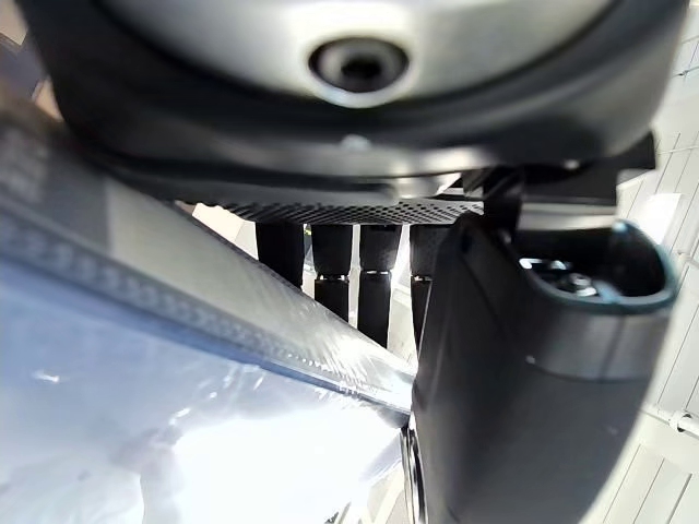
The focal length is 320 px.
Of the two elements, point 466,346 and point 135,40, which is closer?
point 135,40

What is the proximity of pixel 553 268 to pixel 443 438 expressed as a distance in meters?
0.039

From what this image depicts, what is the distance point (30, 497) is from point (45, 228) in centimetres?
3.8

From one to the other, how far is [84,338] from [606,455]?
7.1cm

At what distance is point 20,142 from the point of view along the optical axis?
0.115 ft

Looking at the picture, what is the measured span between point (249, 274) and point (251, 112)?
0.105 feet

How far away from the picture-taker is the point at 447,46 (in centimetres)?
3.6

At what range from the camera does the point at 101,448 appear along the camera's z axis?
0.152 feet

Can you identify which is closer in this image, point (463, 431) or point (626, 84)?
point (626, 84)

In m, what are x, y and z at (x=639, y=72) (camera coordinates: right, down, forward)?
(0.032, -0.024, 0.037)

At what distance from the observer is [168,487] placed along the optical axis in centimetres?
6.0

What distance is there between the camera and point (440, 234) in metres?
0.116

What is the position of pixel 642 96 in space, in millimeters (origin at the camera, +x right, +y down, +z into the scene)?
(34, -23, 39)

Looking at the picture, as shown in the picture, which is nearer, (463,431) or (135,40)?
(135,40)

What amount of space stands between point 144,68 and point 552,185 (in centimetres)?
5.5

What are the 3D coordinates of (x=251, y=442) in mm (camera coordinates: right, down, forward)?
(-24, 34, 71)

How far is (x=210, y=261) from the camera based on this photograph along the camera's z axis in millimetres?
55

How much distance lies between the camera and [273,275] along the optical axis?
7.9 cm

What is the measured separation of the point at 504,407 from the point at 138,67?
65 millimetres

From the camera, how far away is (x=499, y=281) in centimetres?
4.9

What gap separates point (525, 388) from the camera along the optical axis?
0.046 m
